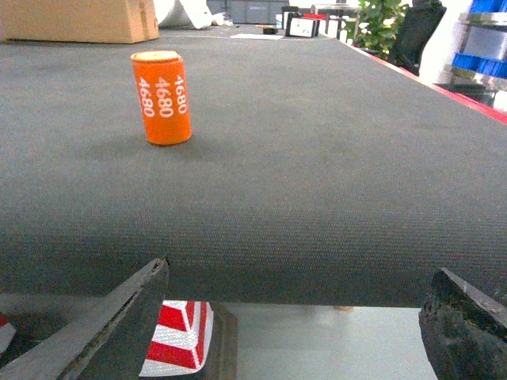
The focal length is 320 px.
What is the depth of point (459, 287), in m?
0.085
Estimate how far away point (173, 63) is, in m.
0.286
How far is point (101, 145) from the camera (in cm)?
31.8
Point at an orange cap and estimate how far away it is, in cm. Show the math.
Location: (162, 96)
Opposite edges: (155, 51), (172, 144)
Size in pixels = √((172 - 155)² + (144 - 51)²) = 95 px
Actual size ≈ 8.6 cm
Depth = focal length · actual size / size in pixels = 320 · 8.6 / 95 = 29.0 cm
